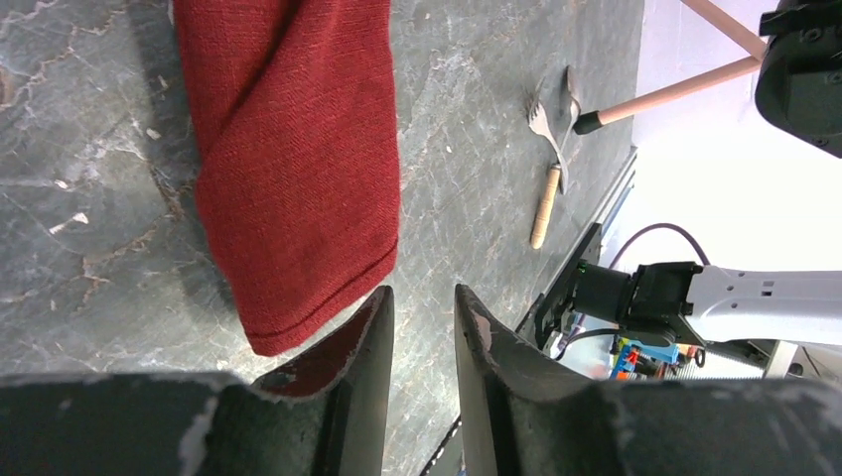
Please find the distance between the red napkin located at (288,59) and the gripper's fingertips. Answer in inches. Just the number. 3.4
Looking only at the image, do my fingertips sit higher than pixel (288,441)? yes
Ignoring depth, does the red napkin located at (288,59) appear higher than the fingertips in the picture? yes
